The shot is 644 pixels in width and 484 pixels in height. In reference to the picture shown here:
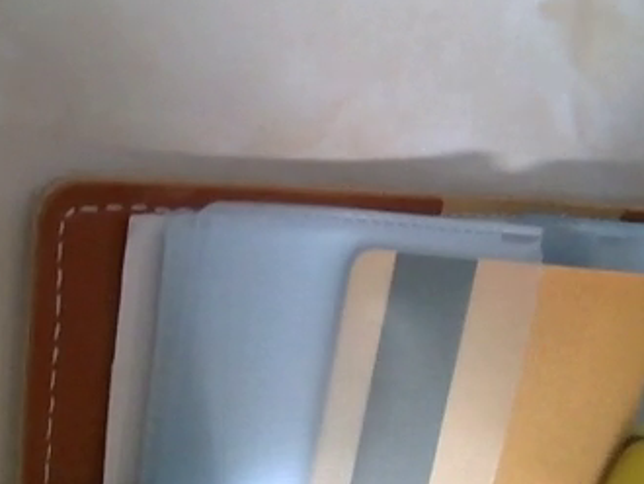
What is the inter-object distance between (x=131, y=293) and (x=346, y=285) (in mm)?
28

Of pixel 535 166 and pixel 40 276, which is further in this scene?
pixel 535 166

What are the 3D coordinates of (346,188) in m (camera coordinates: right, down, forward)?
(0.003, -0.007, 0.108)

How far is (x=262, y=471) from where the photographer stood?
0.330 feet

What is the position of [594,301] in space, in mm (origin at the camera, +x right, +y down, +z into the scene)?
(39, 9, 119)

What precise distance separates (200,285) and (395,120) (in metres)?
0.039

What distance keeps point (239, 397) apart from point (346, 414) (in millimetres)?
17

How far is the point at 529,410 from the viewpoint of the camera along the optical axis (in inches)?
4.68

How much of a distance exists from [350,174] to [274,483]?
0.141ft

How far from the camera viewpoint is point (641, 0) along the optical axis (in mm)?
136

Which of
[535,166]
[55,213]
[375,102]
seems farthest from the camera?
[535,166]

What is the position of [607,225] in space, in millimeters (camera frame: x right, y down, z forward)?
(44, -2, 126)

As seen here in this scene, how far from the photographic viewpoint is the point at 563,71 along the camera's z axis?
0.129 meters

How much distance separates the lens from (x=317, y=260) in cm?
9.7

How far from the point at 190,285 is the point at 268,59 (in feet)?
0.098

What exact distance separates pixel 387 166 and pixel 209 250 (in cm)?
3.4

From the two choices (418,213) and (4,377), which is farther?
(418,213)

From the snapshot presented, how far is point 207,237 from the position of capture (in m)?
0.089

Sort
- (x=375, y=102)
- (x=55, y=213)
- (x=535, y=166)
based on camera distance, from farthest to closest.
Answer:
(x=535, y=166) → (x=375, y=102) → (x=55, y=213)

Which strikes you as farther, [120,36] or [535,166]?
[535,166]

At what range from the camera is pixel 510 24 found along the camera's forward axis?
0.392ft

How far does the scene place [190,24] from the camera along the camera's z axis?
8.8 centimetres

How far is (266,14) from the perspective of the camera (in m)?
0.094
